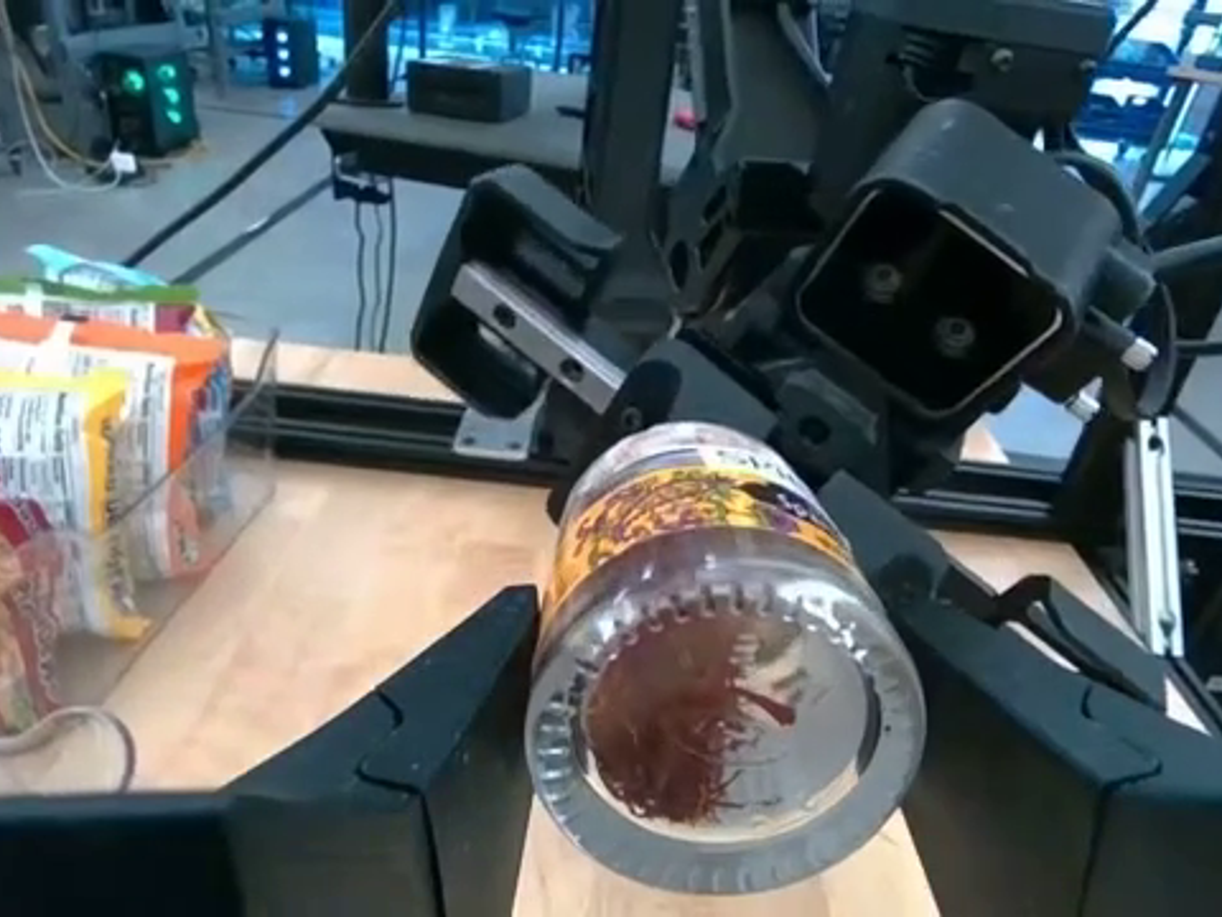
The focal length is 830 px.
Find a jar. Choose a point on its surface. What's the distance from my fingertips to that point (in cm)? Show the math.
Where the fingertips would meet: pixel (696, 611), depth ≈ 11.0 cm
Jar: pixel (724, 737), depth ≈ 8.3 cm
Forward = object depth − fingertip depth = 8.3 − 11.0 = -2.7 cm
Right of the fingertips ≈ 0.0 cm
Down from the fingertips ≈ 0.8 cm
Total distance = √(forward² + right² + down²) = √((-2.7)² + 0.0² + 0.8²) = 2.8 cm
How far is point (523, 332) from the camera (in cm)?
18.0
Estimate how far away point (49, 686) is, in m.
0.348
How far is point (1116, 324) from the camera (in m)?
0.150
